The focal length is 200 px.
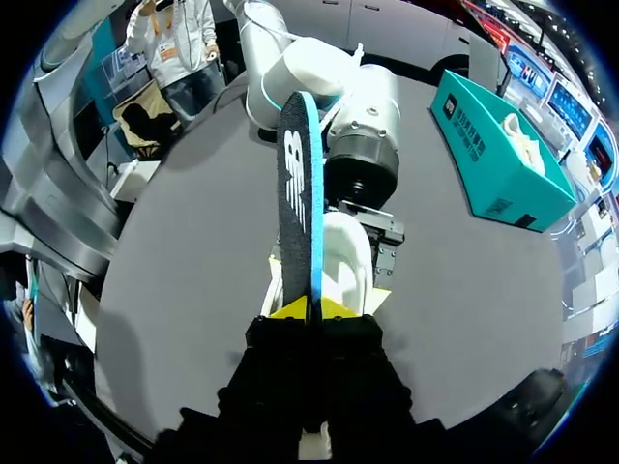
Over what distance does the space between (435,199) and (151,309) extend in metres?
0.464

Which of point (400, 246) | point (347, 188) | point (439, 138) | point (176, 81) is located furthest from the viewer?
point (176, 81)

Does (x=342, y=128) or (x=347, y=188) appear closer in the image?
(x=347, y=188)

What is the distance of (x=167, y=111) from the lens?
1.326m

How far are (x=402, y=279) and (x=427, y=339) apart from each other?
0.283 feet

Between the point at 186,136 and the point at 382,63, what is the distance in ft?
7.858

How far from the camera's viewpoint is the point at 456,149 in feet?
1.092

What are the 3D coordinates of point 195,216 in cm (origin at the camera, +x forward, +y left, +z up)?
(27.4, 17.8, 1.0)

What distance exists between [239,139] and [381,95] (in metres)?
0.270

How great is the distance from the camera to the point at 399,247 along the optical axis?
9.88 inches

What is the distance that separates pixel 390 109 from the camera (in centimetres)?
23.0

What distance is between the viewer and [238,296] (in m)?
0.220

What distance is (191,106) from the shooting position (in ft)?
3.258

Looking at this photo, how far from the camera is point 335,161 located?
16.2cm

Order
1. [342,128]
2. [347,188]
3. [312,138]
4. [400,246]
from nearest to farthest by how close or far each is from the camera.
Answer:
[312,138]
[347,188]
[342,128]
[400,246]

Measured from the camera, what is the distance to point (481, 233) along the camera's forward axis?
0.259 m

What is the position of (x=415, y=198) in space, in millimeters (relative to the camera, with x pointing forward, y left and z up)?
(291, -158, 38)

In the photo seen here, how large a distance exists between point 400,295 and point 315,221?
0.181 meters

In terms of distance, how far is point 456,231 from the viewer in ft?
0.859

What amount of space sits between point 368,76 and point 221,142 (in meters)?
0.293

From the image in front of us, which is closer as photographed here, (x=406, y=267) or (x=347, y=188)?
(x=347, y=188)

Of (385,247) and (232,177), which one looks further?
(232,177)

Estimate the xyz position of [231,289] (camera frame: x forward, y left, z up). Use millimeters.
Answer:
(224, 99, -80)
